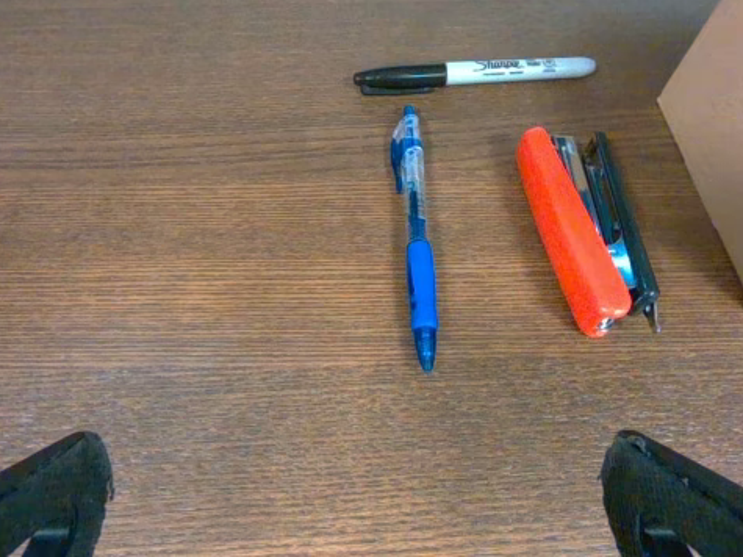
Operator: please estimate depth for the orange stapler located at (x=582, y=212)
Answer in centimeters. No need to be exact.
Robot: It's about 22 cm away.
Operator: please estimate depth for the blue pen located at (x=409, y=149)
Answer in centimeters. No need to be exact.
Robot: It's about 25 cm away.
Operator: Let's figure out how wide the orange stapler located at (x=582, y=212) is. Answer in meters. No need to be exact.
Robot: I'd say 0.04 m.
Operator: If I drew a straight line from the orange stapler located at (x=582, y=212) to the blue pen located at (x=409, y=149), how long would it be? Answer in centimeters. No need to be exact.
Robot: The distance is about 9 cm.
